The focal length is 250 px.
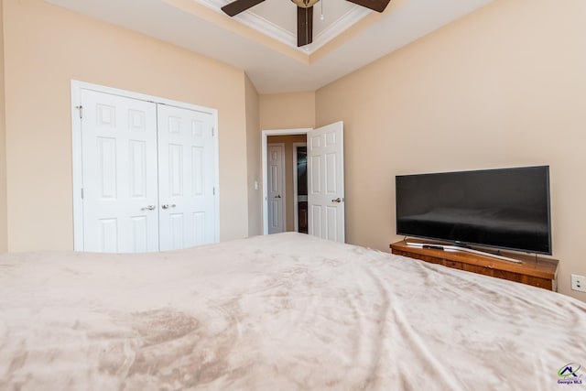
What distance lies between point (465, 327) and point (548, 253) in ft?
5.76

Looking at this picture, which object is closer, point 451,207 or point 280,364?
point 280,364

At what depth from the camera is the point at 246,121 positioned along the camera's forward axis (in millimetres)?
3359

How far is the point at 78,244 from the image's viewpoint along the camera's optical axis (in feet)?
7.22

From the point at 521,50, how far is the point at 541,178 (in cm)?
108

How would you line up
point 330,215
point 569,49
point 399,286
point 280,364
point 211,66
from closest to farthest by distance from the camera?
point 280,364
point 399,286
point 569,49
point 211,66
point 330,215

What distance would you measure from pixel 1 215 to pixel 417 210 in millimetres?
3524

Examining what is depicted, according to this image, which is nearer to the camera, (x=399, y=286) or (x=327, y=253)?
(x=399, y=286)

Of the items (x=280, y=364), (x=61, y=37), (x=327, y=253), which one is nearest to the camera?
(x=280, y=364)

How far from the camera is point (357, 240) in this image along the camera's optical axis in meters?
3.45

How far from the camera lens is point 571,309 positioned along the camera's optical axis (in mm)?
706

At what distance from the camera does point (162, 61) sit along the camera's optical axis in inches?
106

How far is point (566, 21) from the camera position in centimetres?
180

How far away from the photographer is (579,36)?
1.76 m

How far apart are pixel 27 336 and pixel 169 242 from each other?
2.33 metres

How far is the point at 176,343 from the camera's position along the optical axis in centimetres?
57

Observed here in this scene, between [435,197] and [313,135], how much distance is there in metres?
2.04

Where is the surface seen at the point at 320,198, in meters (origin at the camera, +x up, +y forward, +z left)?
(-0.04, 3.80, -0.41)

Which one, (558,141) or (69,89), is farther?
(69,89)

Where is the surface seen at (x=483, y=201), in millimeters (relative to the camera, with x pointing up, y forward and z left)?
(-53, 2047, -1572)

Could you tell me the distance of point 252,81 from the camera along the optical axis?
365 cm

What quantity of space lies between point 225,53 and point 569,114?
3181mm

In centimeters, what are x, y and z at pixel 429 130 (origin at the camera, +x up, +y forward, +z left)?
(69, 263, -145)
